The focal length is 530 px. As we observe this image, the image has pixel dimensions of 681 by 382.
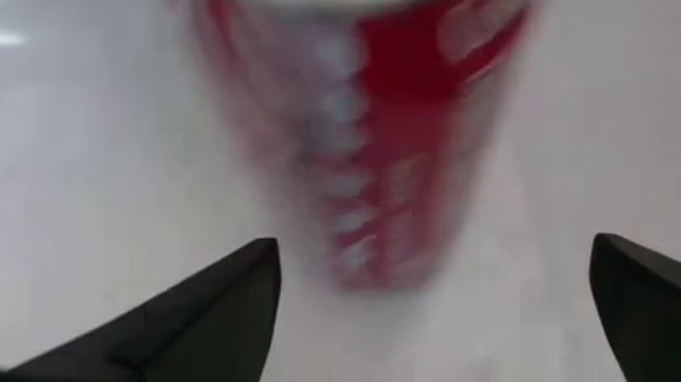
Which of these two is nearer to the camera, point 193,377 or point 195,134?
point 193,377

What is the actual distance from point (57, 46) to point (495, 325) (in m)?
0.208

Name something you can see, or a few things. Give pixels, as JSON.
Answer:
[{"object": "can", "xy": [355, 98]}]

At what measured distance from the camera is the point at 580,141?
194 millimetres

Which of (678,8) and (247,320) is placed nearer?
(247,320)

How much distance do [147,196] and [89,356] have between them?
0.137 metres

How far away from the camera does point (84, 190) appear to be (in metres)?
0.197

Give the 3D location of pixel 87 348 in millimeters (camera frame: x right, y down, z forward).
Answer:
(-30, 19, 66)

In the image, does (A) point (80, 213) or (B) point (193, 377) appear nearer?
(B) point (193, 377)

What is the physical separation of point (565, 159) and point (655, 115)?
45 mm

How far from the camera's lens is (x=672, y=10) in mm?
223

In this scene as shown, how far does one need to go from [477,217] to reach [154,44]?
0.500ft

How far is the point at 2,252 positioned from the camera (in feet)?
0.615

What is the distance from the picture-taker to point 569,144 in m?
0.193

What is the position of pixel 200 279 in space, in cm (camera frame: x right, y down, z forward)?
(-2.2, 1.4, 8.6)

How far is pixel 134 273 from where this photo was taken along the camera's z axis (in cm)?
18.1

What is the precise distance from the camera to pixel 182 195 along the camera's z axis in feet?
0.635

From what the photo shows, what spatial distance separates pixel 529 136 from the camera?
0.196 m
